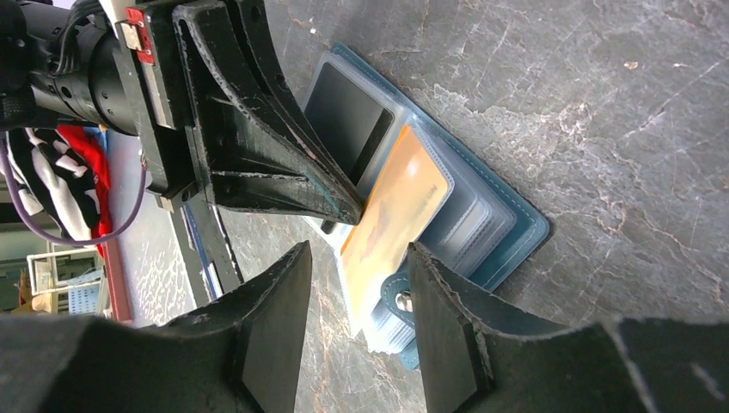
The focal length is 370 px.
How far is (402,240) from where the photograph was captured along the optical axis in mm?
157

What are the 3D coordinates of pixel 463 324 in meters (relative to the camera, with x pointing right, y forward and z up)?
(0.019, 0.069, -0.022)

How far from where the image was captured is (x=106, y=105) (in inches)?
7.07

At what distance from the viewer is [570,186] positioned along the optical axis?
0.133 m

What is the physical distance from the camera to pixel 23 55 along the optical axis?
167 mm

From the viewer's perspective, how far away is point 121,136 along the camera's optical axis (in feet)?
2.256

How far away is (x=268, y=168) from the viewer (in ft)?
0.629

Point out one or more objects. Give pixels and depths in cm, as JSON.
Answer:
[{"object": "teal card holder", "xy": [516, 232], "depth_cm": 14.3}, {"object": "yellow-gold card", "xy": [395, 206], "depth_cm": 16.6}, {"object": "black card", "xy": [344, 112], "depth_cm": 19.9}]

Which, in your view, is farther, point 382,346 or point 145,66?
point 382,346

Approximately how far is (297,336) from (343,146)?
118mm

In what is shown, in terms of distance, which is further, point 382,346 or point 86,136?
point 86,136

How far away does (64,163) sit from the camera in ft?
2.502

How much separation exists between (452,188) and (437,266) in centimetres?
3.8

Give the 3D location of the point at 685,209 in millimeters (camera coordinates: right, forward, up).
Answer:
(96, 110, -1)

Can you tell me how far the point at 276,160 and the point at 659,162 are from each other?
156 millimetres

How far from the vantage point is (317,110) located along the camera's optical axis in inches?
8.38

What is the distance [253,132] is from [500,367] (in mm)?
161

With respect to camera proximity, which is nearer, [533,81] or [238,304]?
[238,304]
